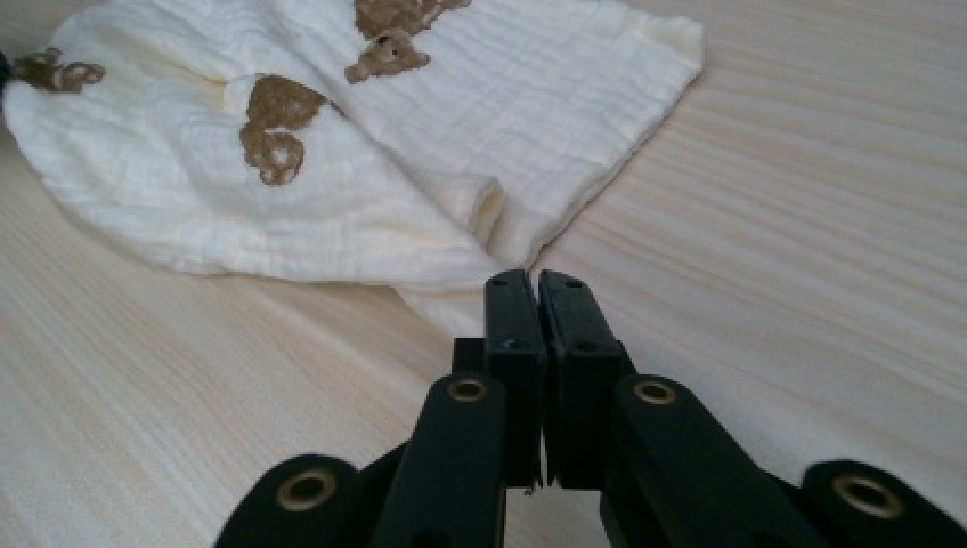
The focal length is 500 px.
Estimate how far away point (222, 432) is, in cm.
14.0
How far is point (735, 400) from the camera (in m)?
0.129
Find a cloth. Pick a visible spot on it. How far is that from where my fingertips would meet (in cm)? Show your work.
Where the fingertips would meet: at (522, 302), depth ~ 11.2 cm
Cloth: at (400, 172), depth ~ 15.8 cm
Ahead = object depth - fingertip depth = 15.8 - 11.2 = 4.6 cm
Right of the fingertips ~ -3.5 cm
Down from the fingertips ~ -3.9 cm
Straight-line distance = sqrt(ahead**2 + right**2 + down**2) = sqrt(4.6**2 + (-3.5)**2 + (-3.9)**2) = 7.0 cm
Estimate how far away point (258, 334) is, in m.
0.155
